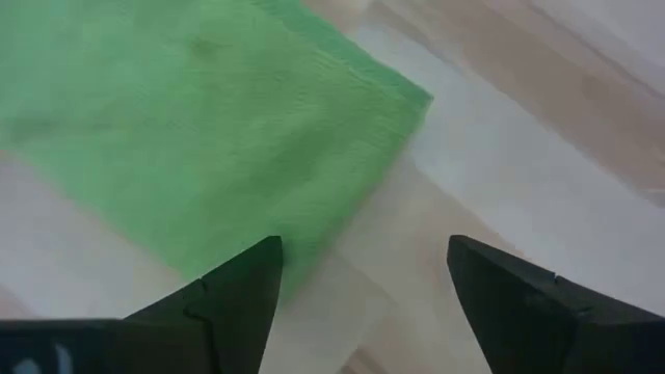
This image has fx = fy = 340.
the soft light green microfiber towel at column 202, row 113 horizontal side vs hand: Left
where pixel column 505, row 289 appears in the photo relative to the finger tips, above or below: Below
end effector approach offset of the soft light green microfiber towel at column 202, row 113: 4 cm
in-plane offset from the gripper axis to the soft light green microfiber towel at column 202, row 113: 6 cm left, 4 cm up
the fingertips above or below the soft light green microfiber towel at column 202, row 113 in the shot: Below
